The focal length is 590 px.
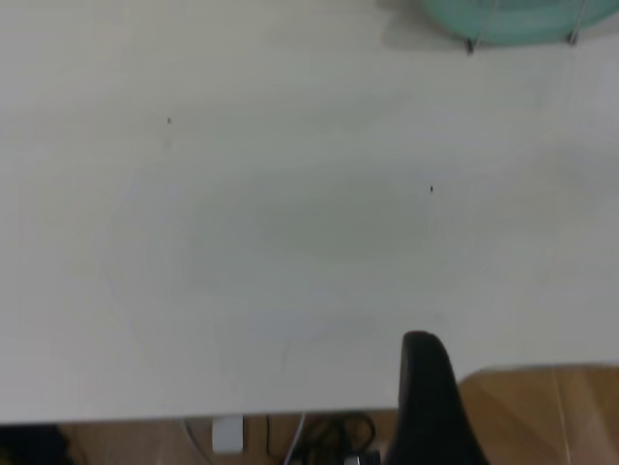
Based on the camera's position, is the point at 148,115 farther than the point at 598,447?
No

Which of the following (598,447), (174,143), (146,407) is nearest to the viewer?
(146,407)

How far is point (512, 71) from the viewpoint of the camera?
0.486m

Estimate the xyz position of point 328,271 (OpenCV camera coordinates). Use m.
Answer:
(0.009, 0.024, 0.436)

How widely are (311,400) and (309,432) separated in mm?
801

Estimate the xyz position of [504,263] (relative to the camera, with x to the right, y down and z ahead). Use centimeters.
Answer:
(13.6, 1.8, 43.1)

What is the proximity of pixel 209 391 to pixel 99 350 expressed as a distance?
0.282ft

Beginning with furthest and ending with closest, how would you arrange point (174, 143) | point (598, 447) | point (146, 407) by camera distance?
point (598, 447) > point (174, 143) > point (146, 407)

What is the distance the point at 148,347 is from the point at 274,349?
0.090 m

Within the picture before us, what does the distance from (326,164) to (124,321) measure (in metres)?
0.192

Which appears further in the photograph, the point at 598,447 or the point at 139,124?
the point at 598,447

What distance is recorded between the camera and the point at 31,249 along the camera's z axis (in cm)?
45.4

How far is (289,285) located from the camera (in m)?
0.434

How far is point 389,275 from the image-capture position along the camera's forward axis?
1.419 feet

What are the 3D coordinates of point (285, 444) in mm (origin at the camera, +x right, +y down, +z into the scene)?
(-59, 400, 1163)

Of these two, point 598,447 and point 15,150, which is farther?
point 598,447

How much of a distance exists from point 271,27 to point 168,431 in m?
0.924

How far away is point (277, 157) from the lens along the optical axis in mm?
470

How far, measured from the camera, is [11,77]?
50.7 centimetres

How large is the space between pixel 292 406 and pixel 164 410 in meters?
0.087

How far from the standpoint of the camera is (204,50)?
19.97 inches

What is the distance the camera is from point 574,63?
0.485 metres

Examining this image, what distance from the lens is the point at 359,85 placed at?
488 millimetres
